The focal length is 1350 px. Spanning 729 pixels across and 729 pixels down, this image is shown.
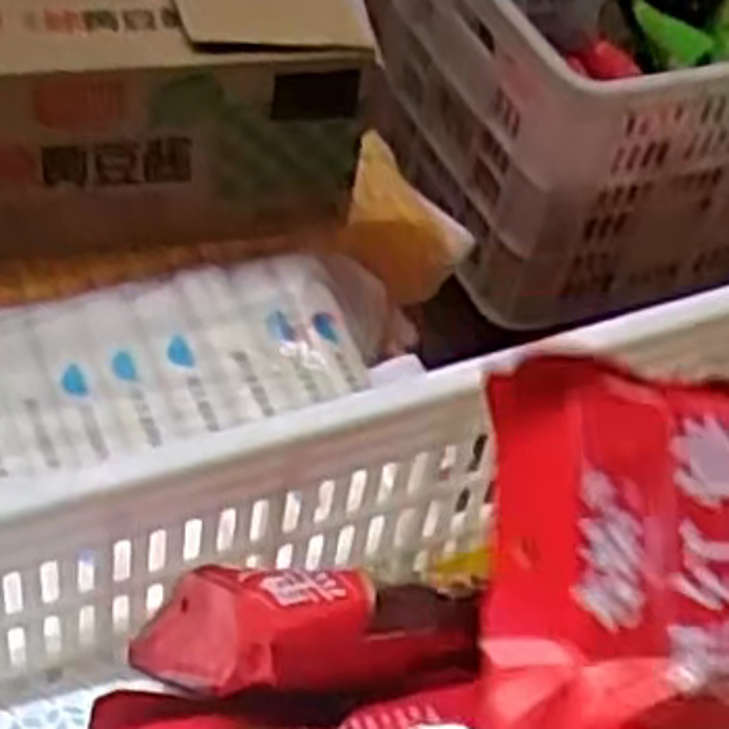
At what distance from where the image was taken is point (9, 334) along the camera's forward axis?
85.3 centimetres

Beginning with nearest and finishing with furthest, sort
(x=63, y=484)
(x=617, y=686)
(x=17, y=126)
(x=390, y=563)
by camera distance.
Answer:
(x=617, y=686) → (x=63, y=484) → (x=390, y=563) → (x=17, y=126)

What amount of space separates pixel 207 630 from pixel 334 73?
415mm

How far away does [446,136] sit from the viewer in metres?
1.46

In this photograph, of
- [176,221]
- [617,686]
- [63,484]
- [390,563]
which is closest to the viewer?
[617,686]

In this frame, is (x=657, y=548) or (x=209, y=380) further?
(x=209, y=380)

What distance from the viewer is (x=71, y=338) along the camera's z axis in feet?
2.81

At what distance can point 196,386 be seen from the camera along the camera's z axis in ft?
2.80

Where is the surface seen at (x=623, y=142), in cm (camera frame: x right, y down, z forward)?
(23.6, -20.2, 128.4)

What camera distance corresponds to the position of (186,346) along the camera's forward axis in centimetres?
87.0

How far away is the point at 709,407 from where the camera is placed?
0.51m

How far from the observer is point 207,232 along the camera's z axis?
3.118ft

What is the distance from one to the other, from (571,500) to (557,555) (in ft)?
0.07

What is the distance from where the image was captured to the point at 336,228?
979 millimetres

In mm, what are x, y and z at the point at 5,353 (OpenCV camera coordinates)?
(-226, -7, 840)

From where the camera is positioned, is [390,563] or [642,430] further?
[390,563]

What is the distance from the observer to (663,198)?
1.43 m

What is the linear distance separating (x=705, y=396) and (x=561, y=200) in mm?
815

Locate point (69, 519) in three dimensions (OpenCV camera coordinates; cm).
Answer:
(-12.0, 6.3, 54.2)

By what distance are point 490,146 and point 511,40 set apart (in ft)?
0.35

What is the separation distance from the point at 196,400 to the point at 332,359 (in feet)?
0.32

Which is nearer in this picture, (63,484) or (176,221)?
(63,484)

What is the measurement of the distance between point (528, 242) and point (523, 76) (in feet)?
0.54
